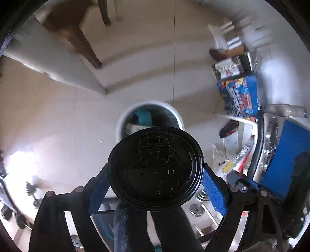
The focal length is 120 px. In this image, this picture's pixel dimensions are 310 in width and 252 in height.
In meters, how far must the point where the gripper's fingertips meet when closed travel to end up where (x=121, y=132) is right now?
0.29

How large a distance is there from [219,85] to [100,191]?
2.946ft

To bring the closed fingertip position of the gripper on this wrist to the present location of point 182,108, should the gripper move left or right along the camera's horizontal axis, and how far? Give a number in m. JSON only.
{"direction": "right", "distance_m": 0.163}

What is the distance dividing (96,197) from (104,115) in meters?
0.62

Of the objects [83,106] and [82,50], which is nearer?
[82,50]

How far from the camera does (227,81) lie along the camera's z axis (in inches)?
24.74

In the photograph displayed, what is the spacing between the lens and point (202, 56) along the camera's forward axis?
657mm

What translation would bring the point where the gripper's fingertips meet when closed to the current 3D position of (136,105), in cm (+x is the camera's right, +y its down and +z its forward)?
(-6.3, -12.4, 24.9)

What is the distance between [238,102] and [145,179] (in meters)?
0.79

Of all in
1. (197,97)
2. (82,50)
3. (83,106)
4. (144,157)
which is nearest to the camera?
(144,157)

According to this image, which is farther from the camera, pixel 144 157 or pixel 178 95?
pixel 178 95

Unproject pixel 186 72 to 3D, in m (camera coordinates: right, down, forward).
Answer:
(0.194, -0.381, 0.658)

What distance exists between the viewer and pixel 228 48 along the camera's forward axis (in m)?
0.64

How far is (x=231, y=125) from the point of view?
769 millimetres

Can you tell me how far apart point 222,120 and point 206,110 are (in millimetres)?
165

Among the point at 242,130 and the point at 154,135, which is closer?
the point at 154,135

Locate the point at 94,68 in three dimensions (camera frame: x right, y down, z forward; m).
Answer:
(-0.359, -0.379, 0.553)

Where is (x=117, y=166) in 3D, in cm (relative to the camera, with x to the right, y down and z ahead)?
(-3.3, 2.8, 9.5)

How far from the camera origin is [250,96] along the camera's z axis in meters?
0.50

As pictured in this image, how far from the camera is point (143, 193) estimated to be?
0.09 metres

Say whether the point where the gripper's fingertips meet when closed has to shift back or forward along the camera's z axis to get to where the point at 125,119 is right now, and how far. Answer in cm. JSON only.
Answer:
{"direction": "forward", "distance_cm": 25.7}

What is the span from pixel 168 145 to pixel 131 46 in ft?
2.40

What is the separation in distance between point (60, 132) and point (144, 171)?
762 mm

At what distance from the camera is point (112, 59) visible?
0.56m

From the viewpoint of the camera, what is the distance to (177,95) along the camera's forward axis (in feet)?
2.21

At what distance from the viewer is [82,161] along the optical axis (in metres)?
0.63

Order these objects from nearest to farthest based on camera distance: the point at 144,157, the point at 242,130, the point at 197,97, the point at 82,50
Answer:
the point at 144,157 → the point at 82,50 → the point at 197,97 → the point at 242,130
